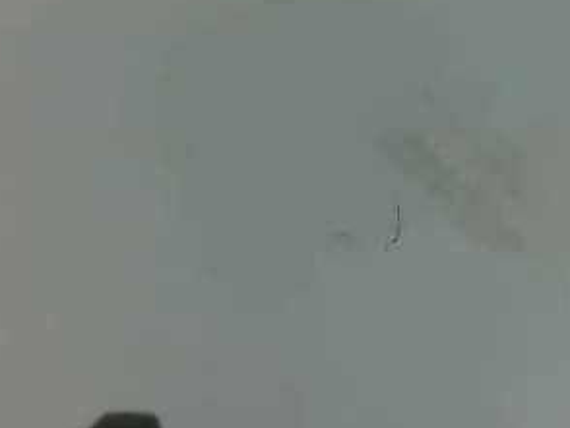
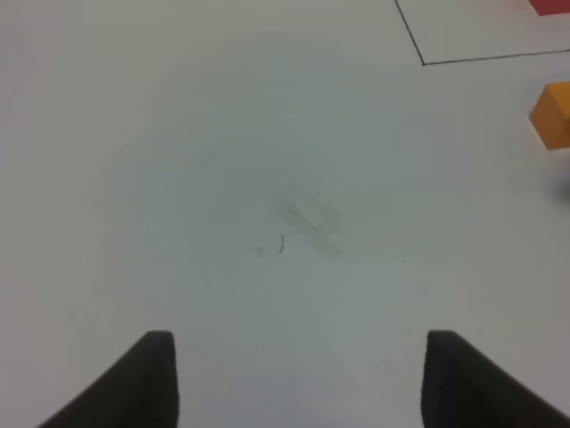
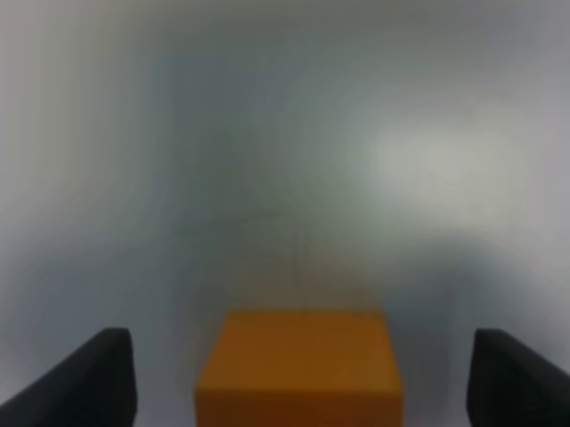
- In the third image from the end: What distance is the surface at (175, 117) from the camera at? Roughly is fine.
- 415 mm
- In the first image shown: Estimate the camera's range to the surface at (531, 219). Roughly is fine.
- 378 mm
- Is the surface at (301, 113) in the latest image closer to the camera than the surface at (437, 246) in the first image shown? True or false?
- true
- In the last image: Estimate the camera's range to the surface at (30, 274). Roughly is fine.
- 152 mm
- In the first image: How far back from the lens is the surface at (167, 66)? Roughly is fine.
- 427 mm
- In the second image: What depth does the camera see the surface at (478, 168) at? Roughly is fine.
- 419 mm
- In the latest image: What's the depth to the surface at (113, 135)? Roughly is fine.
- 145 mm
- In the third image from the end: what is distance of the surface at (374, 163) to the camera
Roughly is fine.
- 396 mm
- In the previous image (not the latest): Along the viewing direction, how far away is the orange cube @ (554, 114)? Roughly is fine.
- 412 mm
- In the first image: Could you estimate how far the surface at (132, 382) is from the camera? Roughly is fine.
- 363 mm
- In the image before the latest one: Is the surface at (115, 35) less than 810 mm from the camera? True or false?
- true
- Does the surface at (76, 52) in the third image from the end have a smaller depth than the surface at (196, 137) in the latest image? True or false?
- false
